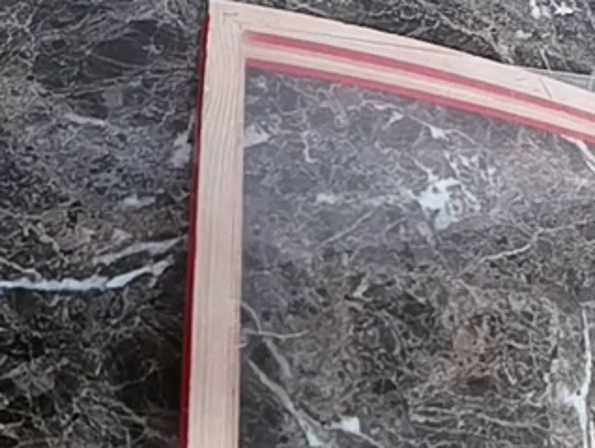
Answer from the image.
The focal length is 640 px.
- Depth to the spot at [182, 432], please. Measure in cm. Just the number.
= 21.7
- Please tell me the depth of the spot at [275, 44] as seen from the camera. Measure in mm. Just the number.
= 284
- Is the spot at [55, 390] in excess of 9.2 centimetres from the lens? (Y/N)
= Y
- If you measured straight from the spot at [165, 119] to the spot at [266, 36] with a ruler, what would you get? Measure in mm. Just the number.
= 62
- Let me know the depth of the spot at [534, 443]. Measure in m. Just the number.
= 0.263
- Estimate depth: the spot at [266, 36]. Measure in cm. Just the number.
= 28.3
